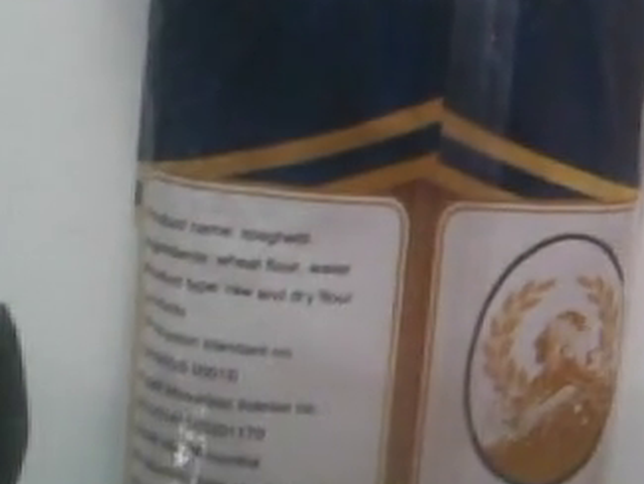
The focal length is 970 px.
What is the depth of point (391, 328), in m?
0.15
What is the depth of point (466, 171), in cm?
14.5
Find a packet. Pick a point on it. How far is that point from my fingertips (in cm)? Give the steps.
Where the fingertips would meet: at (429, 408), depth ≈ 12.0 cm
Packet: at (397, 213), depth ≈ 14.5 cm
Forward = object depth − fingertip depth = 14.5 − 12.0 = 2.5 cm
Right of the fingertips ≈ -0.5 cm
Down from the fingertips ≈ -2.2 cm
Straight-line distance = √(forward² + right² + down²) = √(2.5² + (-0.5)² + (-2.2)²) = 3.4 cm
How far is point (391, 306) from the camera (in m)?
0.15
